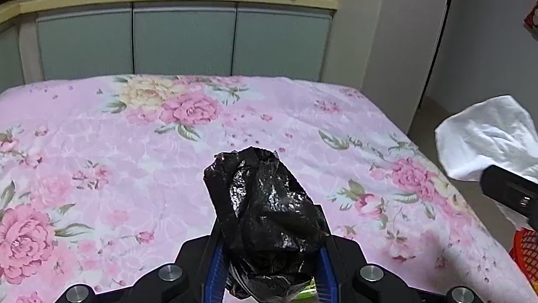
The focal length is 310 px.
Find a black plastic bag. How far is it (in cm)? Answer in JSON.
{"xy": [273, 229], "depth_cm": 9.1}
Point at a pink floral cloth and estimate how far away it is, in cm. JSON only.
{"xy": [66, 184], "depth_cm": 25.0}
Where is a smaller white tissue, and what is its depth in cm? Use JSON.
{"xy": [492, 132], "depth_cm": 14.5}
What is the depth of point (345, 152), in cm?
35.7
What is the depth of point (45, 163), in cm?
26.4
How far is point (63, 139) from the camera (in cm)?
30.1
